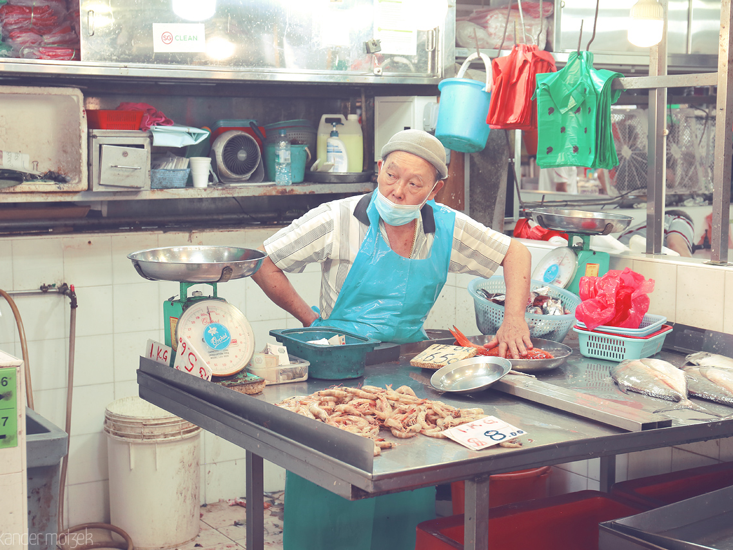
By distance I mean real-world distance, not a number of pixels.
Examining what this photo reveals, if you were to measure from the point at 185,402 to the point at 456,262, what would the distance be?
1307 mm

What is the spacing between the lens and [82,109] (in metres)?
3.89

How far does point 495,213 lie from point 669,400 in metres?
2.39

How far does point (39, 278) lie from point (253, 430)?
248cm

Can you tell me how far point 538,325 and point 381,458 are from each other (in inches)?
50.5

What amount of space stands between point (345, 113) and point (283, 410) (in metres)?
3.35

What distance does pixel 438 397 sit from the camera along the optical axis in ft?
7.58

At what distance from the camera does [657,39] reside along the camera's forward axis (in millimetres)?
3455

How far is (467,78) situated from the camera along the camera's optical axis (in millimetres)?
4227

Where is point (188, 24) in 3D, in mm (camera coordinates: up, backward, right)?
(1222, -3968, -867)

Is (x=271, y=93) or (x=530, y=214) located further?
(x=271, y=93)

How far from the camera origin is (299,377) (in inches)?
94.5

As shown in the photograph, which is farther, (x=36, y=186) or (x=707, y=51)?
(x=707, y=51)

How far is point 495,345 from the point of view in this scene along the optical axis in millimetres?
2733

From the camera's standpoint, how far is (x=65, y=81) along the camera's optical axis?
13.6 ft

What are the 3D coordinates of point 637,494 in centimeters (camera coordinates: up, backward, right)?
(-74, -269, 91)

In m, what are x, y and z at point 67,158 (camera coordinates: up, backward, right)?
(0.57, -4.02, -1.47)

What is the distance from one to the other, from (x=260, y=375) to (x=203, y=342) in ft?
0.76

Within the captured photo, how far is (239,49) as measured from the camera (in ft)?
13.5

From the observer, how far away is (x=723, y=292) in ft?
9.78

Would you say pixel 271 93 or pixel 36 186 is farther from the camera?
pixel 271 93

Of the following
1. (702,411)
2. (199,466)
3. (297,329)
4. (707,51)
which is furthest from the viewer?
(707,51)

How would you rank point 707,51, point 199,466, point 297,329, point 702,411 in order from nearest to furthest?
point 702,411 < point 297,329 < point 199,466 < point 707,51
